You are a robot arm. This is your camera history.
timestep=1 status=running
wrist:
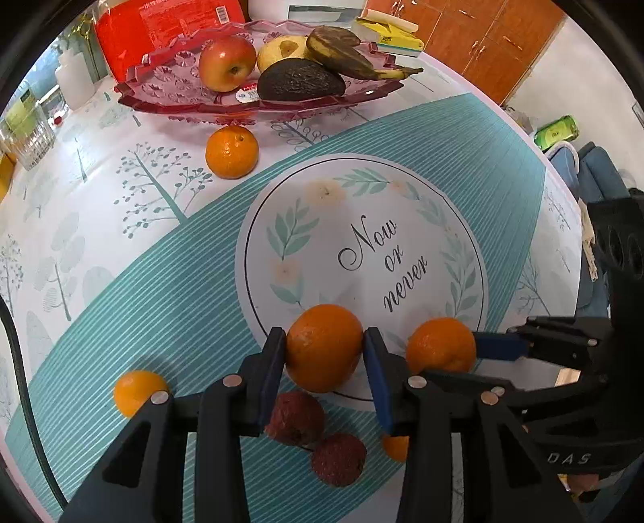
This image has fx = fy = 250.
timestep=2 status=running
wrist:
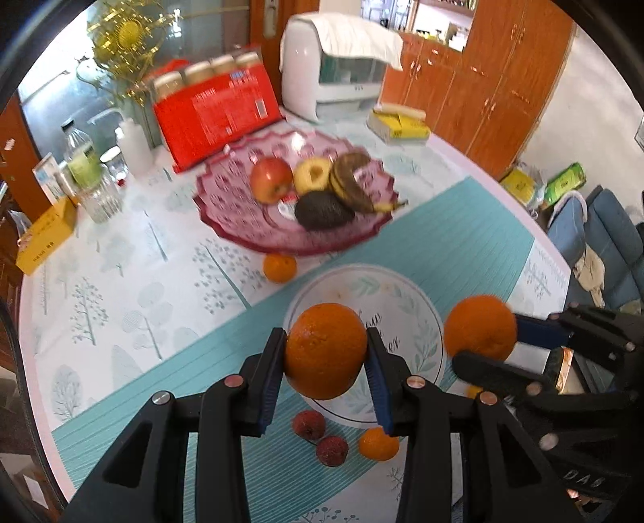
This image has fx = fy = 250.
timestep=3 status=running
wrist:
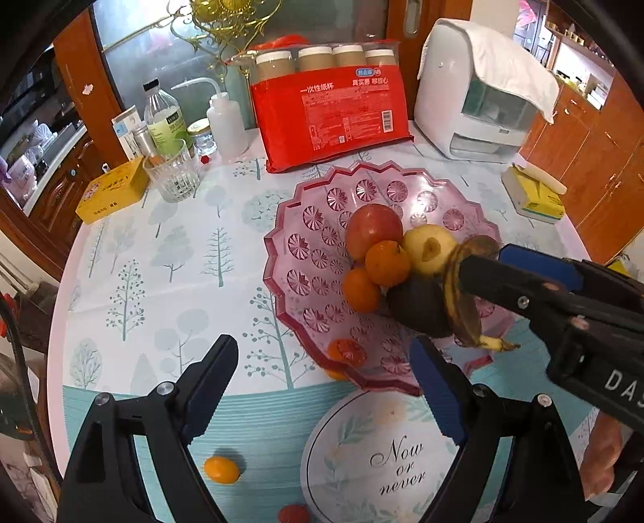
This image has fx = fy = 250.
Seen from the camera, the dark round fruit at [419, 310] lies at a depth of 0.220 m.
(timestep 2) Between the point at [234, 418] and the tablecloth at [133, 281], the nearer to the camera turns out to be the point at [234, 418].
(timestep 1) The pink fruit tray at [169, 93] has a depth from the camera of 0.165 m.
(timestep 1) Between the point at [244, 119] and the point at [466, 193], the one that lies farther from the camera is the point at [466, 193].
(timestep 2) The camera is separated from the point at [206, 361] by 0.243 m.
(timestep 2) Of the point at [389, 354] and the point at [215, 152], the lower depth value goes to the point at [389, 354].
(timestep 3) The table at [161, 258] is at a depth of 0.313 m.
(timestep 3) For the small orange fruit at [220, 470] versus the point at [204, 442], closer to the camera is the small orange fruit at [220, 470].
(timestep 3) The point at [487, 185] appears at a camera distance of 0.389 m.
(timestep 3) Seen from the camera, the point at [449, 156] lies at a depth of 0.407 m.
